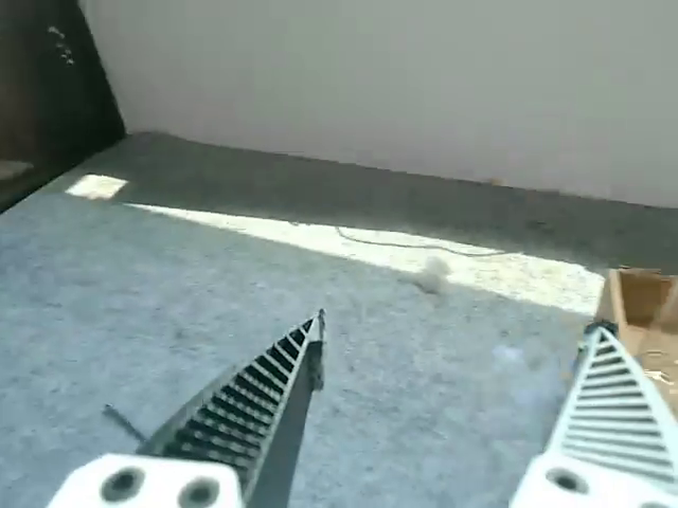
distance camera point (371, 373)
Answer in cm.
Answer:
I'd say 31.3 cm.
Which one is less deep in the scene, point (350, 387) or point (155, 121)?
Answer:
The nearer one is point (350, 387).
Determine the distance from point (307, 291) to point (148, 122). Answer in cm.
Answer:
Just about 36.7 cm.
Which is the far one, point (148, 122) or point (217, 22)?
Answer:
I'd go with point (148, 122).
